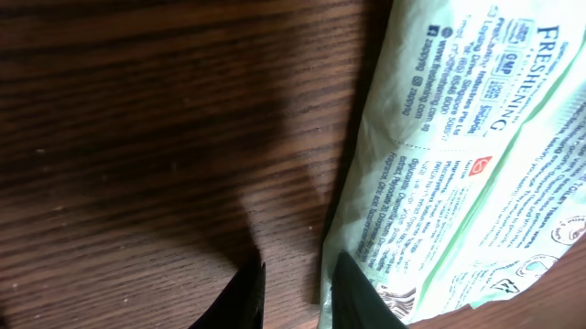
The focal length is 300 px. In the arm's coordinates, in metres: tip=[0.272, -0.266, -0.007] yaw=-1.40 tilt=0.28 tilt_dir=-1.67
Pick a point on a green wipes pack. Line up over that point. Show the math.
Green wipes pack: at (461, 217)
Where the gripper would land: (288, 260)
Offset right in the picture ≈ 0.054 m
Offset up in the picture ≈ 0.016 m
Picture right, in the arm's axes = (cos(yaw), sin(yaw)) = (cos(-1.40), sin(-1.40)) = (0.170, -0.985)
Picture up, in the arm's axes = (-sin(yaw), cos(yaw)) = (0.985, 0.170)
Move = offset right × picture right + offset up × picture up = 0.054 × (0.170, -0.985) + 0.016 × (0.985, 0.170) = (0.025, -0.050) m
Goal = tip + move = (0.272, -0.266) + (0.025, -0.050) = (0.297, -0.316) m
Distance to move = √(0.025² + (-0.050)²) = 0.056 m
Lined up already (within 0.02 m)? 0.056 ≥ 0.02, so no
